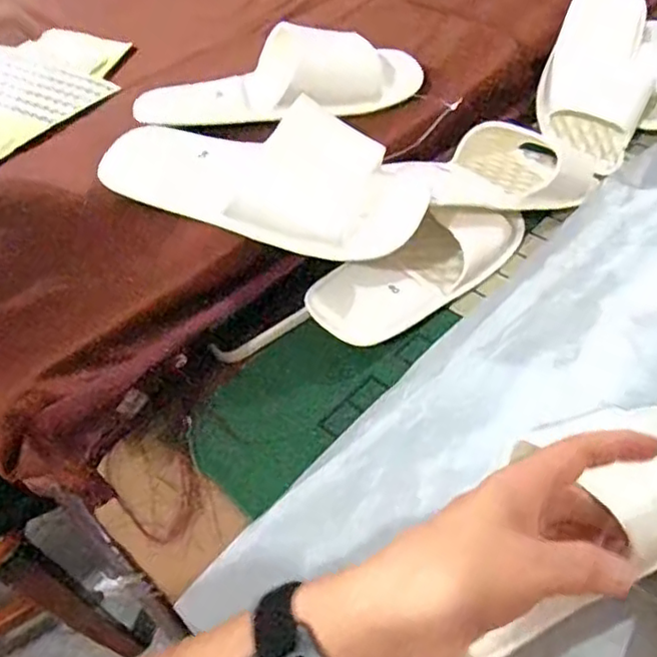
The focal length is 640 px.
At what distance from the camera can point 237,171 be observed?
46.0 centimetres

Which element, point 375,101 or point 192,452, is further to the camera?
point 375,101

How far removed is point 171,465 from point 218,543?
0.07 metres

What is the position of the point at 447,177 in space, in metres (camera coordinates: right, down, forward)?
(0.098, -0.124, 0.527)

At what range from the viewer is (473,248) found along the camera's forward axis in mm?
519

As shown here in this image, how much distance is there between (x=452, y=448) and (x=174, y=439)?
0.20 metres

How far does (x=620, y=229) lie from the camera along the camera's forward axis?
0.57m

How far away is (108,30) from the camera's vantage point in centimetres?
65.3

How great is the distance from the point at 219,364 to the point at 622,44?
1.797 feet

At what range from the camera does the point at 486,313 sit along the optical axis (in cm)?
50.9

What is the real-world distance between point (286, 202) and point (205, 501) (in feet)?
0.69

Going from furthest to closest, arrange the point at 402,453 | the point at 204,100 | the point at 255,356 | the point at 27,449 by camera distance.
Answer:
1. the point at 204,100
2. the point at 255,356
3. the point at 402,453
4. the point at 27,449

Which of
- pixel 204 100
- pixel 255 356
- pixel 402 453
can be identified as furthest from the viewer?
pixel 204 100

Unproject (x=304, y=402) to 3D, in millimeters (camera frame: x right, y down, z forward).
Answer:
(-18, 55, 478)

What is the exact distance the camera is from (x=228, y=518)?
421 millimetres

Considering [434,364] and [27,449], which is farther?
[434,364]

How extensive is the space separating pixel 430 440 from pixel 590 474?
123mm

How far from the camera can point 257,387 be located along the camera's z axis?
0.49m

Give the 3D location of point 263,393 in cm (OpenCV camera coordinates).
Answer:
(-4.9, 4.9, 48.6)

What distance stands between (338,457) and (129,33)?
0.51 m

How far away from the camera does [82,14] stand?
0.62 m

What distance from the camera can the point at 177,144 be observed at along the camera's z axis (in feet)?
1.60
